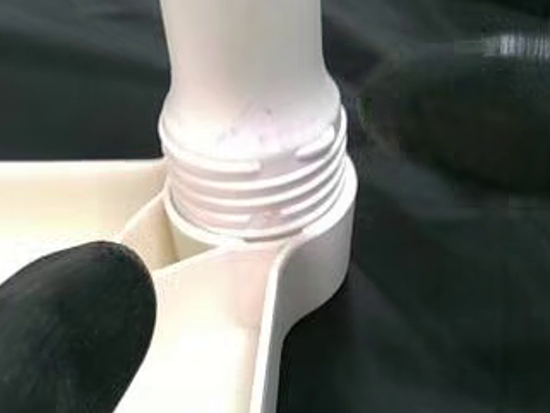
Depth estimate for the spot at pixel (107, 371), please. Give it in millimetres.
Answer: 84 mm, roughly.
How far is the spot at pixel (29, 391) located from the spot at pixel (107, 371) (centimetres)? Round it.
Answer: They're about 2 cm apart.
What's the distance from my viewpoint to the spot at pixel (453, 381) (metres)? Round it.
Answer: 0.18 m.
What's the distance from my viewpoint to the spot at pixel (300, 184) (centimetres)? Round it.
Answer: Looks like 17 cm.
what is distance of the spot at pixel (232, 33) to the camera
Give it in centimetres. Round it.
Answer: I'd estimate 16 cm.
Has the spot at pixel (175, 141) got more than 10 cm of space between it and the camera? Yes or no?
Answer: yes
